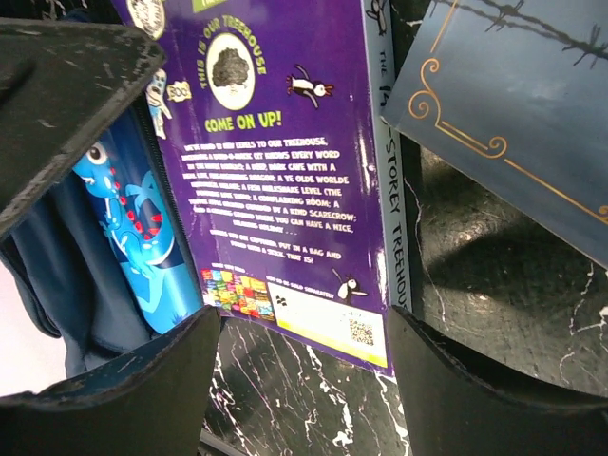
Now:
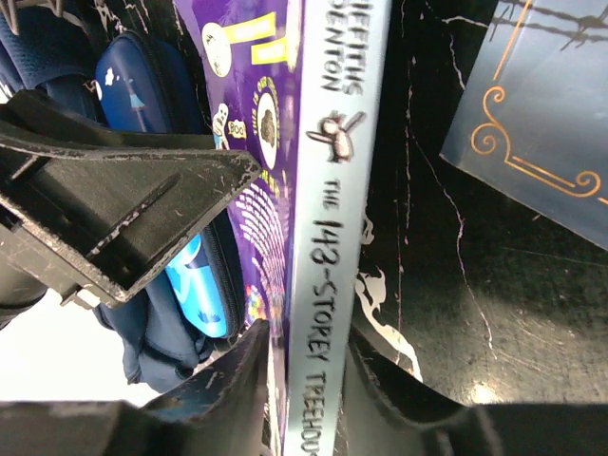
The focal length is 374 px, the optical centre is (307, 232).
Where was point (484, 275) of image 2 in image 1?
[440, 256]
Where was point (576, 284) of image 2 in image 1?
[517, 260]
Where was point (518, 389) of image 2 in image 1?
hidden
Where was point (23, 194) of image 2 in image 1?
out of view
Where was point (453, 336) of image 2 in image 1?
hidden
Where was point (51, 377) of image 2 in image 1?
out of view
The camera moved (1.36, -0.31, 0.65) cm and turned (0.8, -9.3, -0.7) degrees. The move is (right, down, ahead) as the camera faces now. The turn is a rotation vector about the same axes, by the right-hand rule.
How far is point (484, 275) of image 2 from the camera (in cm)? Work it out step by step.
In image 1: (440, 256)
Lens distortion: small
With the camera's turn undone = (440, 256) rotated by (-0.8, 9.3, 0.7) degrees = (513, 265)
Disparity in x = 513 - 484 = 29 px
Pixels from centre = 513 - 307 = 206 px
Depth = (focal length * move right - pixels from centre * move ahead) / disparity = (374 * 1.36 - 206 * 0.65) / 29 = (508.64 - 133.9) / 29 = 374.74 / 29 = 12.9 cm
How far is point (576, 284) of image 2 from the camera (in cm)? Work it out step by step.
In image 1: (517, 260)
Lens distortion: small
With the camera's turn undone = (517, 260) rotated by (-0.8, 9.3, 0.7) degrees = (606, 272)
Disparity in x = 606 - 576 = 30 px
Pixels from centre = 606 - 307 = 299 px
Depth = (focal length * move right - pixels from centre * move ahead) / disparity = (374 * 1.36 - 299 * 0.65) / 30 = (508.64 - 194.35) / 30 = 314.29 / 30 = 10.5 cm
